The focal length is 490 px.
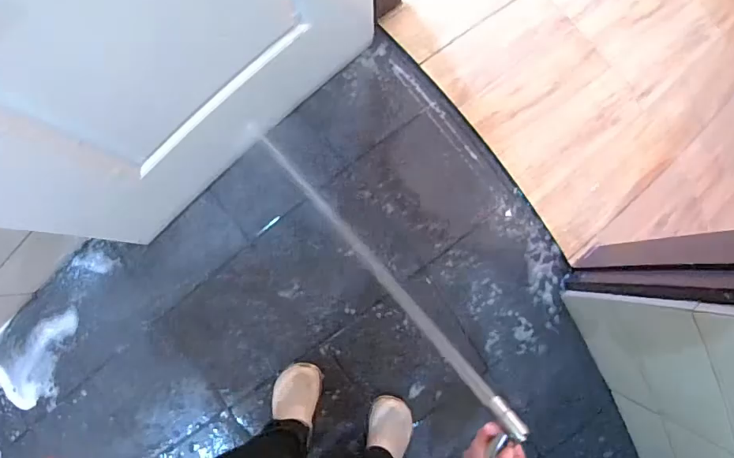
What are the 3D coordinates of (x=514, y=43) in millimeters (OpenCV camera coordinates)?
(432, -520, 1250)

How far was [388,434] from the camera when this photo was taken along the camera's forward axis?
3.588 feet

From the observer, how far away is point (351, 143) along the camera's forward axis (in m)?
1.204

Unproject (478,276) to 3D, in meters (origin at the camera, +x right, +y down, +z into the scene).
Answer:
(0.285, 0.110, 1.214)

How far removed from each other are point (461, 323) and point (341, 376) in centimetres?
33.3

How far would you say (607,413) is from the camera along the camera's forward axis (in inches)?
45.51

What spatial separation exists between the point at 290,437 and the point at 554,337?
28.44 inches

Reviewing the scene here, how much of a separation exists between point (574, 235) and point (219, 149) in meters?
0.898

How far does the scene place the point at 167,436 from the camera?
3.892 ft

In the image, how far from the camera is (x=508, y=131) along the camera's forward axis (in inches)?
47.95

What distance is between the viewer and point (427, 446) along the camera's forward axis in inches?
46.19

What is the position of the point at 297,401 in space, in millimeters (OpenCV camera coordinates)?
(-161, 418, 1125)

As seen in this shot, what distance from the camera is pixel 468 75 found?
4.003 ft

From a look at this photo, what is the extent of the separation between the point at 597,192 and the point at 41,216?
4.230 ft

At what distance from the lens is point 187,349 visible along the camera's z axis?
1.187 m

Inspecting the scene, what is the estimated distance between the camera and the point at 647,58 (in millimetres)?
1280
